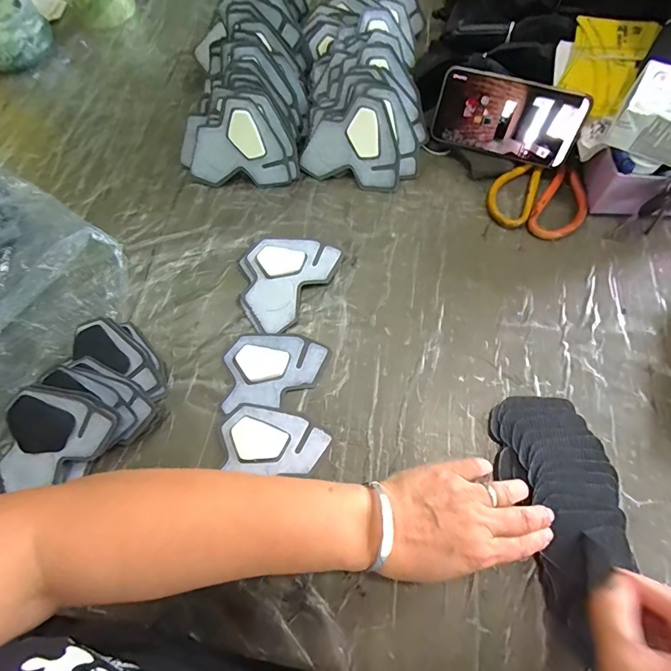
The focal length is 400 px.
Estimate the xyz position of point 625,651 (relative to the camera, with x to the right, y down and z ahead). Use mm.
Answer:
(179, 195, 245)

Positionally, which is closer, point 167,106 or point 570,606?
point 570,606

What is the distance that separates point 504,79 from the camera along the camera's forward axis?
43.0 centimetres

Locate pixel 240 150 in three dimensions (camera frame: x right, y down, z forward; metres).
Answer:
(-0.117, -0.229, 0.491)

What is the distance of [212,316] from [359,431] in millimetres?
205

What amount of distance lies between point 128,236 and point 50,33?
1.563 feet

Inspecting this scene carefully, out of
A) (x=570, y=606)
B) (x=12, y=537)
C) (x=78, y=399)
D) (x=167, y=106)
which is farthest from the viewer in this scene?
(x=167, y=106)

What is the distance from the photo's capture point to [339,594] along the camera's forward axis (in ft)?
1.084

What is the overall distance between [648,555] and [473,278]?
286 millimetres

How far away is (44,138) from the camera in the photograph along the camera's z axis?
1.822 feet

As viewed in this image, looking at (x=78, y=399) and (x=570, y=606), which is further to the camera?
(x=78, y=399)

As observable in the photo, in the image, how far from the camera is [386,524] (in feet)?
0.900

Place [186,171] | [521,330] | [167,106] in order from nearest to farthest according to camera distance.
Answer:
[521,330] < [186,171] < [167,106]

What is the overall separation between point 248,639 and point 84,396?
25.4cm

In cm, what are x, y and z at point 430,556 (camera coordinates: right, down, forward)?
(6.6, 15.4, 27.5)

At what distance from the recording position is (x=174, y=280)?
1.523 ft

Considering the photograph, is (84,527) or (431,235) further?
(431,235)

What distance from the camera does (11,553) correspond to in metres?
0.202

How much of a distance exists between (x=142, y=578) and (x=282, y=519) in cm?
8.7

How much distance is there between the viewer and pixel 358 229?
47.3cm

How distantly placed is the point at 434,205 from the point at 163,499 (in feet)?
1.369

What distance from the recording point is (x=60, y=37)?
67.5cm

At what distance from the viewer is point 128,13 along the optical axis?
0.688 meters
